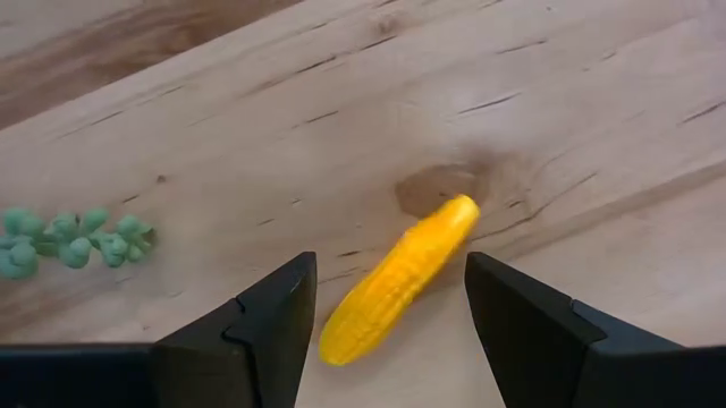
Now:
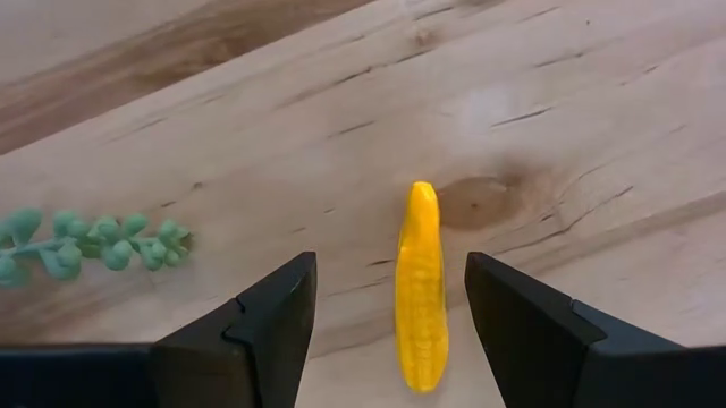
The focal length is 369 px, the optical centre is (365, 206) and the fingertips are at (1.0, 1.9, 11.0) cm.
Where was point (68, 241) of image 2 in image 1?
[22, 240]
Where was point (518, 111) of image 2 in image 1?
[483, 99]
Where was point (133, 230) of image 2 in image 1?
[92, 226]
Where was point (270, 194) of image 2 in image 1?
[236, 186]
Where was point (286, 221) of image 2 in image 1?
[253, 214]
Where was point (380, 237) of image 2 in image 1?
[348, 228]
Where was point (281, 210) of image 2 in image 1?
[248, 202]
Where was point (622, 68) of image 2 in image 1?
[583, 53]
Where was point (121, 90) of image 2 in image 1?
[76, 81]
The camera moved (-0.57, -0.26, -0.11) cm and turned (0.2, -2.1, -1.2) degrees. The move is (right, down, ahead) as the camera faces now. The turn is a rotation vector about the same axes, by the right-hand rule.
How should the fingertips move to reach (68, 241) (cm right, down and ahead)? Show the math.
Match in image 1: (22, 240)
Lens distortion: small
Without the rotation = (22, 240) rotated by (-0.2, 2.1, 1.2) degrees = (46, 233)
Shift in x = 46 - 68 = -22 px
Pixels from centre = 46 - 365 = -319 px
Depth = (focal length * move right - pixels from centre * move ahead) / shift = (369 * (-0.57) - (-319) * (-0.11)) / (-22) = (-210.33 - 35.09) / (-22) = -245.42 / (-22) = 11.2 cm
Right of the camera: about -9.2 cm
Down from the camera: about 1.1 cm
From the fingertips = (right, down, depth) - fingertips = (-9.2, 1.1, 11.2) - (1.0, 1.9, 11.0) = (-10.2, -0.8, 0.2) cm
Would the fingertips close on that exact spot? no
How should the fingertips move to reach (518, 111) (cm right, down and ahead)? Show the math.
Match in image 1: (483, 99)
Lens distortion: small
Without the rotation = (483, 99) rotated by (-0.2, 2.1, 1.2) degrees = (500, 102)
Shift in x = 500 - 518 = -18 px
Pixels from centre = 500 - 365 = 135 px
Depth = (focal length * move right - pixels from centre * move ahead) / shift = (369 * (-0.57) - 135 * (-0.11)) / (-18) = (-210.33 - (-14.85)) / (-18) = -195.48 / (-18) = 10.9 cm
Right of the camera = (x - centre x) * depth / focal length = (518 - 365) * 10.9 / 369 = 4.5 cm
Down from the camera = (y - centre y) * depth / focal length = (111 - 206) * 10.9 / 369 = -2.8 cm
From the fingertips = (right, down, depth) - fingertips = (4.5, -2.8, 10.9) - (1.0, 1.9, 11.0) = (3.5, -4.7, -0.1) cm
Would the fingertips close on that exact spot? no
